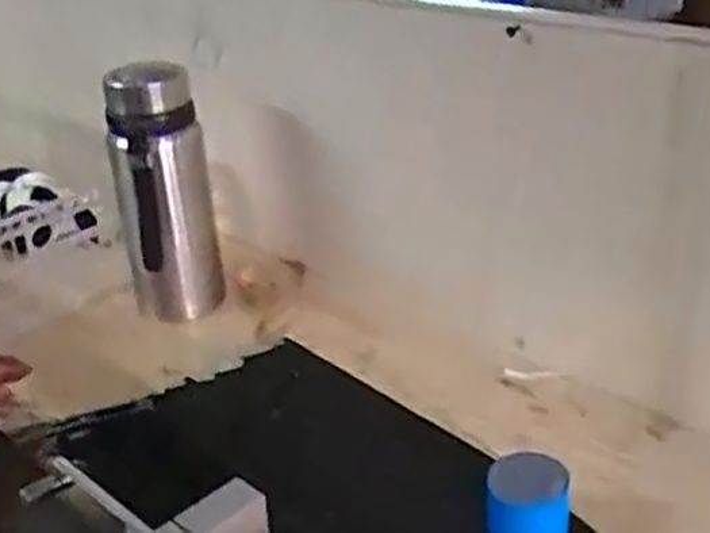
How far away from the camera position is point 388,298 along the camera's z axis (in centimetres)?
94.0

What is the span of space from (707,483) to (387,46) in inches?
15.81

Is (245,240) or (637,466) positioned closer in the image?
(637,466)

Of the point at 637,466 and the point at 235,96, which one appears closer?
the point at 637,466

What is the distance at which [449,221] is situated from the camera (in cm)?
86.5

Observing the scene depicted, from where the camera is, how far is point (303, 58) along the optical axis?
832mm

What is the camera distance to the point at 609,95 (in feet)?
1.928

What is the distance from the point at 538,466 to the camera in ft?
1.762

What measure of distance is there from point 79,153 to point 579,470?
2.446ft

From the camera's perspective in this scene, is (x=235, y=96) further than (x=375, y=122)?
Yes

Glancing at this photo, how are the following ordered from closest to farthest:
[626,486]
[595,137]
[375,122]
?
[626,486] < [595,137] < [375,122]

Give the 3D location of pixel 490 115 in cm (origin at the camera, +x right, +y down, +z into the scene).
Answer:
(10.5, -11.7, 70.7)

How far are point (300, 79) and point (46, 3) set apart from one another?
414 millimetres

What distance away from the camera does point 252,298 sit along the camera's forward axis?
2.814 ft

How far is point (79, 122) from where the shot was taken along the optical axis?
1084mm

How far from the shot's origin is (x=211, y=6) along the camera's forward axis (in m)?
0.870

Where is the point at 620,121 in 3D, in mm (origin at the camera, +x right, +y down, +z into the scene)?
(180, -99, 618)

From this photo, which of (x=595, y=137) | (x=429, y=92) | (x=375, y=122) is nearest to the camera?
(x=595, y=137)

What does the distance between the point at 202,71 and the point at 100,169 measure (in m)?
0.230

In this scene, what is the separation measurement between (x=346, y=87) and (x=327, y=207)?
0.499 feet

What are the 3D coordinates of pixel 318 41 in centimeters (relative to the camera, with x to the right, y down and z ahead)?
(-3.2, -19.7, 80.0)

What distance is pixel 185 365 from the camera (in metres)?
0.752

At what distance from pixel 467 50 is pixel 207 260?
12.71 inches
